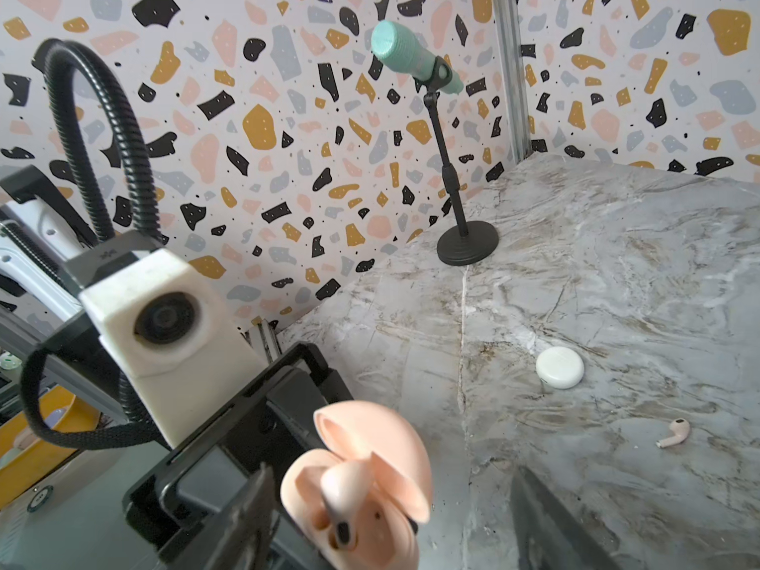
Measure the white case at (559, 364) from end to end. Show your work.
Actual size ≈ 4.7 cm
Opposite edges: (558, 346), (561, 389)
Size in the image = √((561 - 558)² + (389 - 346)²) = 43 px
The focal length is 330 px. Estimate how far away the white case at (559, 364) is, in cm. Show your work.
Distance = focal length × actual size / size in the image = 330 × 4.7 / 43 = 36.1 cm
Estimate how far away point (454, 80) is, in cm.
52.1
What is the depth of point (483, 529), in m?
0.31
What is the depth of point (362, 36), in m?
0.61
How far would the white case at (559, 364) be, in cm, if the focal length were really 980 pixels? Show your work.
Distance = focal length × actual size / size in the image = 980 × 4.7 / 43 = 107.1 cm
